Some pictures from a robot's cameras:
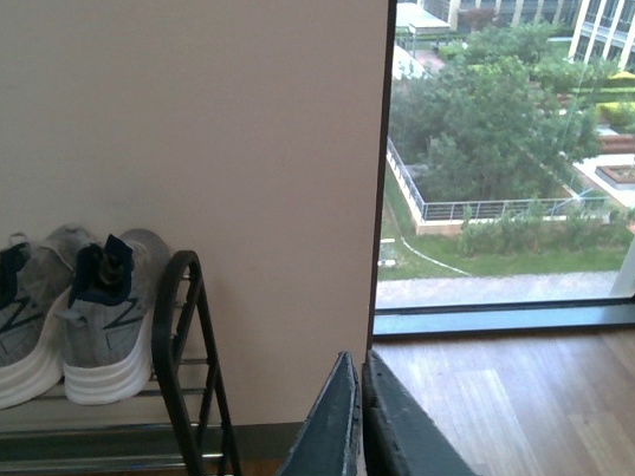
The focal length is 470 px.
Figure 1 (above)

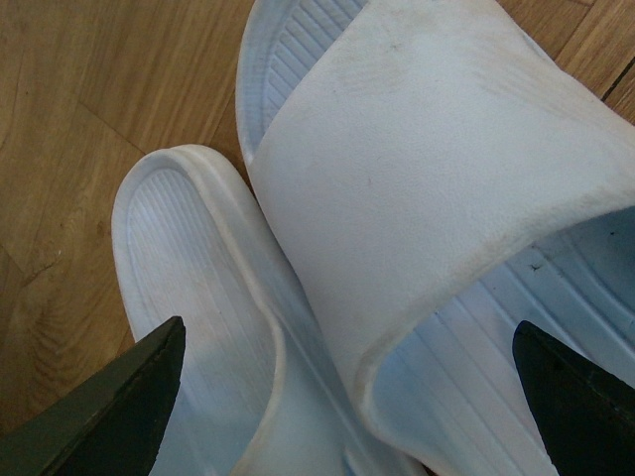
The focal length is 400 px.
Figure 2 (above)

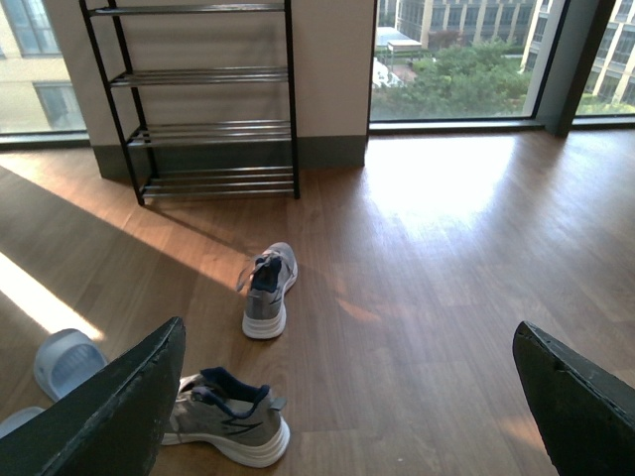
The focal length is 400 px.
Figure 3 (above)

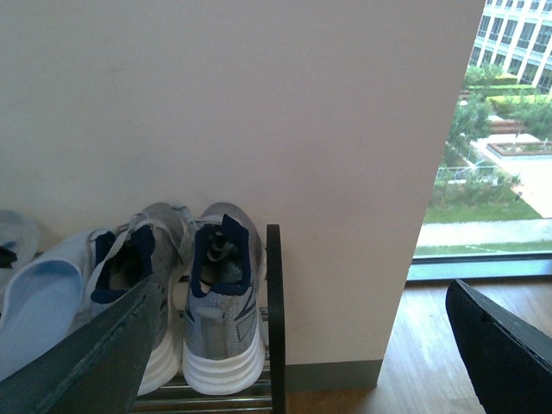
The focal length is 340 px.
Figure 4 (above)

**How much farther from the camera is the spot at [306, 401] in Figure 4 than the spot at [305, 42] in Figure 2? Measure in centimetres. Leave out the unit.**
77.4

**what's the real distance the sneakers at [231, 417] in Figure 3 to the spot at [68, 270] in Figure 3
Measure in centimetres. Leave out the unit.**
65.2

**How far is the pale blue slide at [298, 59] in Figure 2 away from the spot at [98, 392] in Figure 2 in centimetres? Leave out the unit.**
12.1

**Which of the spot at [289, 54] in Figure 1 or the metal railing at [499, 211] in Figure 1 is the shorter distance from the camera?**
spot at [289, 54] in Figure 1

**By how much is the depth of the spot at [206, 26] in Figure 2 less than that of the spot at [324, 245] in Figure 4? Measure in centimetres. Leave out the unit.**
39.7

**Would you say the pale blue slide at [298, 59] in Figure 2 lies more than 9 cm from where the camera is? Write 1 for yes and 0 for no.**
1

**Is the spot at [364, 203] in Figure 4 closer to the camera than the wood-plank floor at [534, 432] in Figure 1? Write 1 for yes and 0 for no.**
1

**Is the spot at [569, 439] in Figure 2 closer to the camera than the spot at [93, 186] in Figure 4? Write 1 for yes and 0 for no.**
1

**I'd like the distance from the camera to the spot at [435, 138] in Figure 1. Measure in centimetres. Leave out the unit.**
98.0

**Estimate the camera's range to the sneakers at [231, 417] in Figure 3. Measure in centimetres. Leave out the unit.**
55.2

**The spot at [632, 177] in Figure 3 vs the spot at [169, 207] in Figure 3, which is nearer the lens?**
spot at [169, 207] in Figure 3

